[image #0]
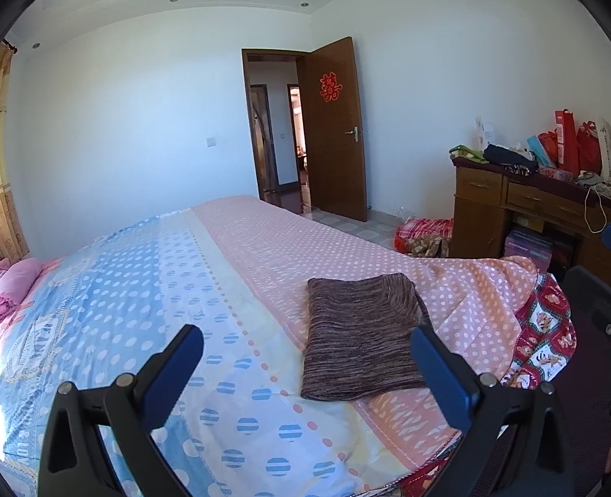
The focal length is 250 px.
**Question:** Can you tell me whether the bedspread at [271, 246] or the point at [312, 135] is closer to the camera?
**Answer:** the bedspread at [271, 246]

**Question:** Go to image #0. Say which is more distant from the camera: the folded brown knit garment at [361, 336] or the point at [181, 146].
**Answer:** the point at [181, 146]

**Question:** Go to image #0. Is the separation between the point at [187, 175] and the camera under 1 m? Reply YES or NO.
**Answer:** NO

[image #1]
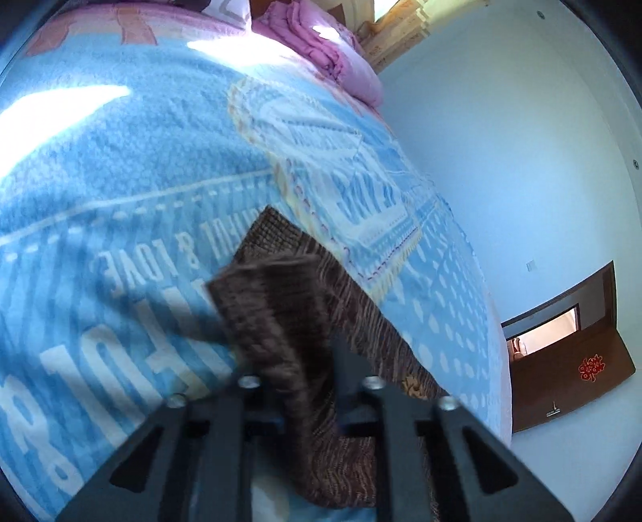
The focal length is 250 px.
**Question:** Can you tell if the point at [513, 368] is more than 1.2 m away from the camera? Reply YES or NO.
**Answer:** YES

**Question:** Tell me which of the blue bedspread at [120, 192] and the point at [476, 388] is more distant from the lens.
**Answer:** the point at [476, 388]

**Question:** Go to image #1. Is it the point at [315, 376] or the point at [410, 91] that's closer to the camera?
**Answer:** the point at [315, 376]

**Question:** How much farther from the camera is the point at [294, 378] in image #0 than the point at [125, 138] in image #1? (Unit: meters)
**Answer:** 0.27 m

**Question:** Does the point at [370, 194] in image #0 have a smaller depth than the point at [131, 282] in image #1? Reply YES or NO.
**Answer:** NO

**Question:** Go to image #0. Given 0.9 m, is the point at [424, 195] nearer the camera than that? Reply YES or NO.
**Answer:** NO

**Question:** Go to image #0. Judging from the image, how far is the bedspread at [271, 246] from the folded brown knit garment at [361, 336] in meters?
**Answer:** about 0.49 m

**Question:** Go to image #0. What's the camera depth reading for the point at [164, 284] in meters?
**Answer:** about 0.63 m

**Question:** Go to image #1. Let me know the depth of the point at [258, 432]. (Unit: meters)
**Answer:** about 0.06 m

